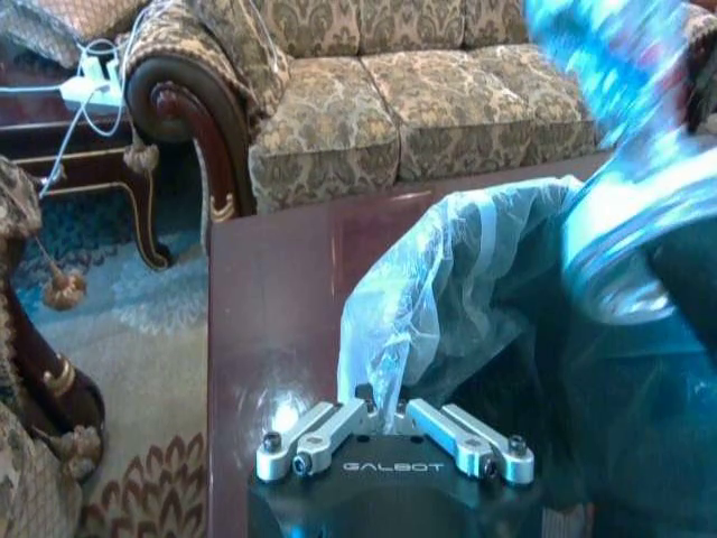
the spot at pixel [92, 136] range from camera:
1.093 metres.
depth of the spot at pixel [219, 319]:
0.653 metres.
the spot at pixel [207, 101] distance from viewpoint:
1.073 metres.
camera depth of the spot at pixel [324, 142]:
1.201 metres.
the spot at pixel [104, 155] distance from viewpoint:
1.133 metres.
